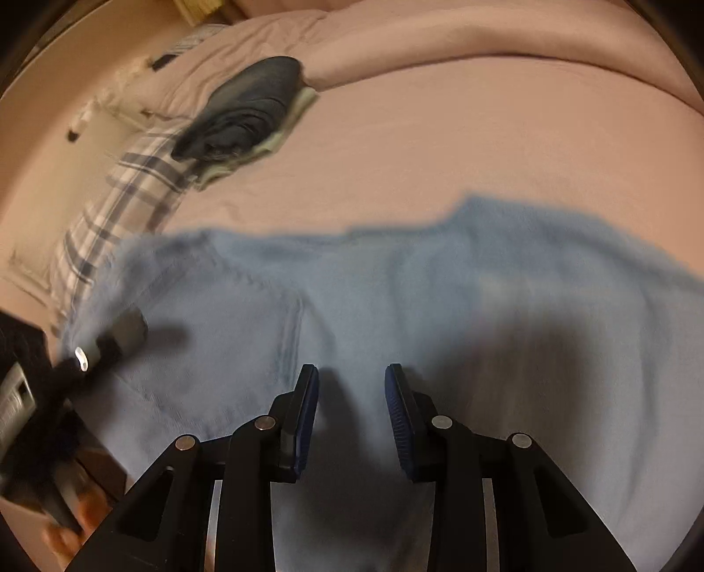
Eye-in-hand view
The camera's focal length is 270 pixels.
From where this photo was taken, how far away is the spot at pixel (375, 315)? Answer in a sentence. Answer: I'd estimate 13.3 cm.
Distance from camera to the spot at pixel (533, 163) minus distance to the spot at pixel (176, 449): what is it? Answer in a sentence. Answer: It's 7.6 cm deeper.
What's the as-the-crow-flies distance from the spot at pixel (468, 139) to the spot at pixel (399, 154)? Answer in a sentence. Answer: It's about 5.8 cm.
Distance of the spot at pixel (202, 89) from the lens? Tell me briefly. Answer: Around 38.6 cm.
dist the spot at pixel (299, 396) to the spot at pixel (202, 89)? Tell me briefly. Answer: About 64.4 cm.
